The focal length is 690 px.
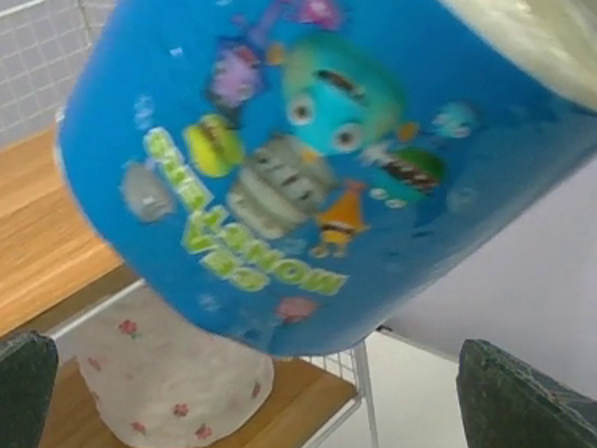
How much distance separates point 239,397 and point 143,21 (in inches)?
11.32

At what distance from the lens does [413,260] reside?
5.78 inches

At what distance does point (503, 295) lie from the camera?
29.28 inches

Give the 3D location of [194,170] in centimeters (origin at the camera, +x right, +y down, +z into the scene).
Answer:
(-2.1, -1.1, 14.3)

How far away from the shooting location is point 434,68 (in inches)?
4.54

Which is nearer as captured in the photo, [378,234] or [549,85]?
[549,85]

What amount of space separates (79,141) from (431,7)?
0.092 m

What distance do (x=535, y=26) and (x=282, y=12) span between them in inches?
1.64

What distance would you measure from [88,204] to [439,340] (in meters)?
0.724

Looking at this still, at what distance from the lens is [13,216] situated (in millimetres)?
320

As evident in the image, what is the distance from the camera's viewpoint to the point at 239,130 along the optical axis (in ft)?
0.439

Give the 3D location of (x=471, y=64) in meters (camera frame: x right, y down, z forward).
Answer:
(0.028, -0.025, 0.114)

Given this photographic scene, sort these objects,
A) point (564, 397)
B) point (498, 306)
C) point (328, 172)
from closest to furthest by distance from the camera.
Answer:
point (564, 397), point (328, 172), point (498, 306)

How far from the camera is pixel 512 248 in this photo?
70.7 centimetres

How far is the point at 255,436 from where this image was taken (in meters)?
0.392

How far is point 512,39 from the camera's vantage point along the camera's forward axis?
0.112m

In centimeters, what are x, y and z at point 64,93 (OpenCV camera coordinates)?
(-14.7, -8.2, 43.8)

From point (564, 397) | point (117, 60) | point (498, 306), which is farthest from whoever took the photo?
point (498, 306)

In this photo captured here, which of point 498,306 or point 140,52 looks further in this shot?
point 498,306

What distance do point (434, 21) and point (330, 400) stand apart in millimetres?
329

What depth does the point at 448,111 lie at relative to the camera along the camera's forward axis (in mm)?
119

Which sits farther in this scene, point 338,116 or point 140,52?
point 140,52

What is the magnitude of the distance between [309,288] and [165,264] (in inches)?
1.32
